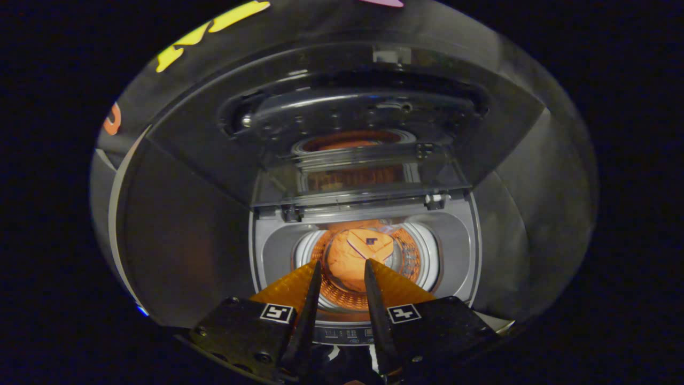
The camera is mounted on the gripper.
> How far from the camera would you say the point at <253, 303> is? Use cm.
7.2 centimeters.
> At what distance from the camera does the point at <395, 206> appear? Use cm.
18.4 centimeters.
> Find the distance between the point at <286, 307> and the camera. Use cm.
7.6 centimeters.
